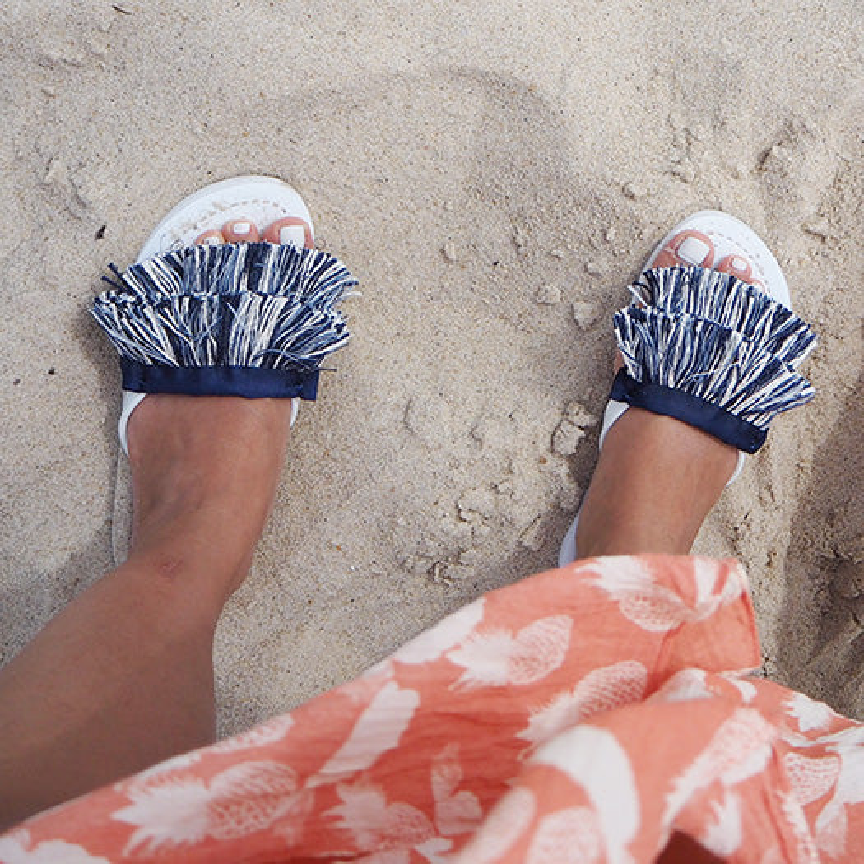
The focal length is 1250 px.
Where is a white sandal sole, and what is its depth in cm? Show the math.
Location: (185, 234)
Edges: (116, 560), (247, 175)
Span in pixels = √((247 - 116)² + (560 - 175)²) = 407 px
Physical span ≈ 21.0 cm
Depth = focal length · physical span / span in pixels = 1250 · 21.0 / 407 = 64.5 cm
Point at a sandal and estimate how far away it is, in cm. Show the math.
Location: (224, 308)
Edges: (116, 558), (306, 209)
Span in pixels = √((306 - 116)² + (558 - 209)²) = 397 px
Physical span ≈ 20.2 cm
Depth = focal length · physical span / span in pixels = 1250 · 20.2 / 397 = 63.6 cm
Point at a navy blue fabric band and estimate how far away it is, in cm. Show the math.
Location: (219, 380)
Edges: (124, 377), (316, 384)
Span in pixels = √((316 - 124)² + (384 - 377)²) = 192 px
Physical span ≈ 9.8 cm
Depth = focal length · physical span / span in pixels = 1250 · 9.8 / 192 = 63.8 cm
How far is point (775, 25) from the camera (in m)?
0.64
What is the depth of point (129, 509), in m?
0.64
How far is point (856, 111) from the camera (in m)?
0.64
